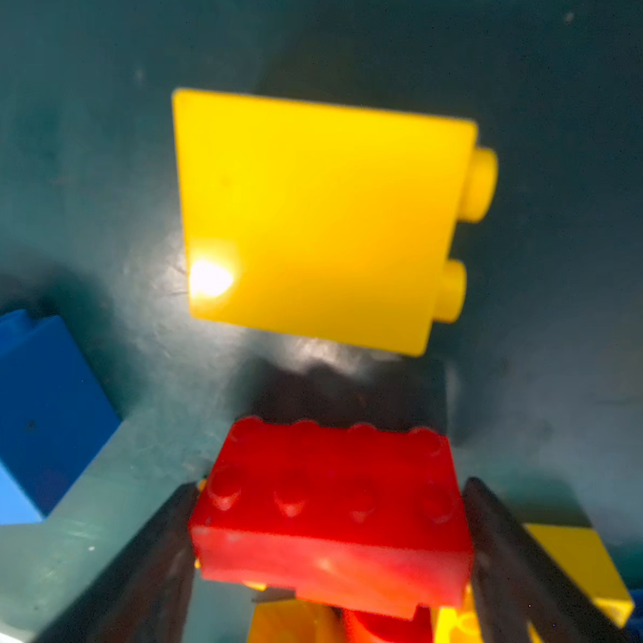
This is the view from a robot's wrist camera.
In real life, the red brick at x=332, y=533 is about 2.4 in long.
